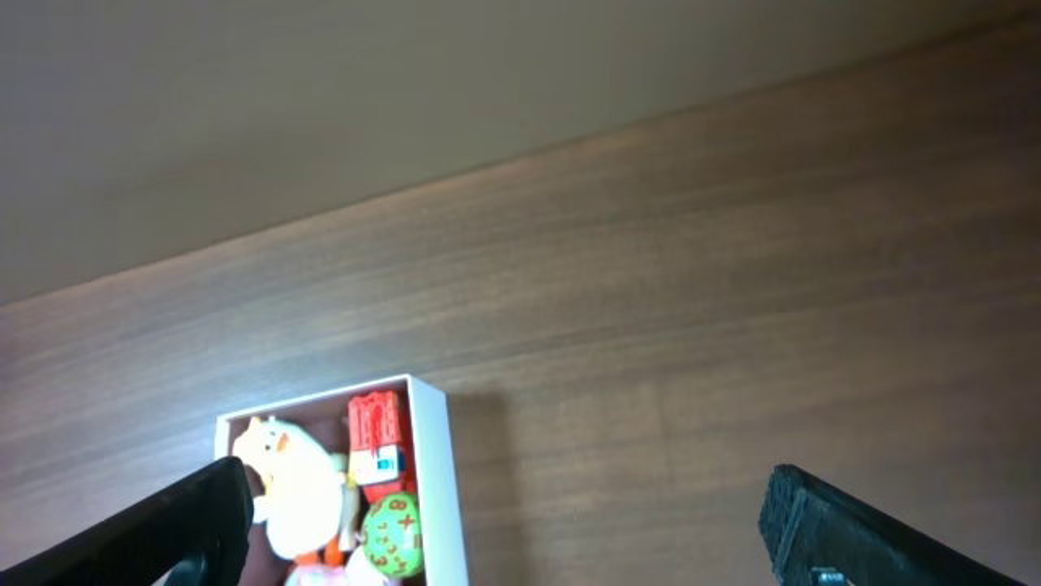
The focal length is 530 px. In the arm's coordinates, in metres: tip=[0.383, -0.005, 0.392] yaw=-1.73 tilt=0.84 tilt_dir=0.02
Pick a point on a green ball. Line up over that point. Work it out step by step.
Green ball: pixel (392, 531)
Where the gripper would land: (606, 507)
Error right in the image ≈ -0.161 m
Error up in the image ≈ -0.020 m
Image right, in the arm's axes = (cos(yaw), sin(yaw)) = (cos(-1.73), sin(-1.73)) = (-0.159, -0.987)
Image up, in the arm's axes = (-sin(yaw), cos(yaw)) = (0.987, -0.159)
Move = error right · image right + error up · image up = -0.161 · (-0.159, -0.987) + (-0.020) · (0.987, -0.159) = (0.006, 0.162) m
Goal = tip + move = (0.383, -0.005) + (0.006, 0.162) = (0.389, 0.157) m
Distance to move = √(0.006² + 0.162²) = 0.162 m
Already lined up (within 0.02 m)? 0.162 ≥ 0.02, so no
